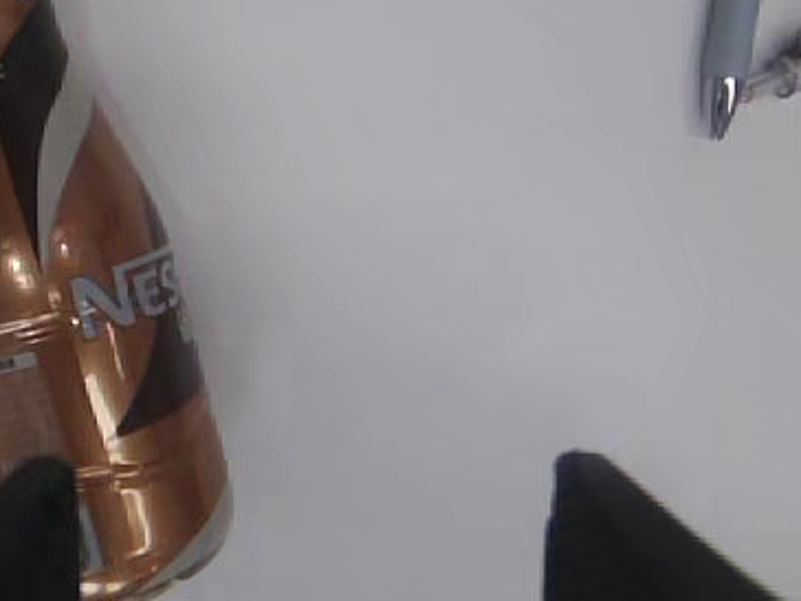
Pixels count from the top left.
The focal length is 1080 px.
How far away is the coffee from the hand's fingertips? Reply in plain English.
10.6 centimetres in a straight line.
